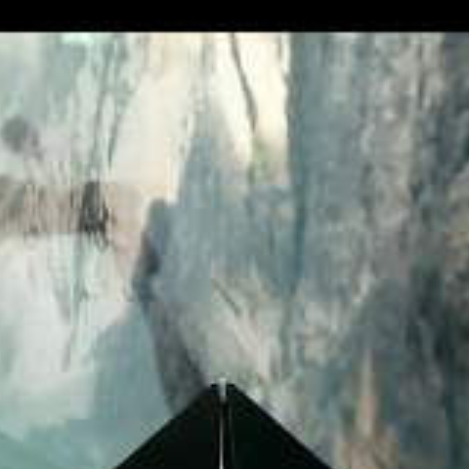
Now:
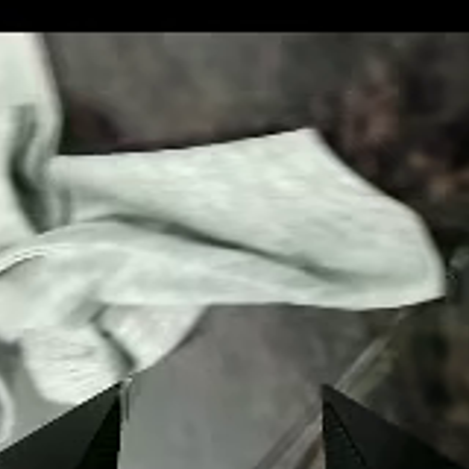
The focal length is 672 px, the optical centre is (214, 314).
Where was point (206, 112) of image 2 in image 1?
out of view
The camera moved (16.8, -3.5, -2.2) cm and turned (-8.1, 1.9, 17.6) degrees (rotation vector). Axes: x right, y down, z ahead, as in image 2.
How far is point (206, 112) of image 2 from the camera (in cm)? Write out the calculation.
Match in image 1: out of view, so can't triangulate
Estimated depth ≈ 24.9 cm
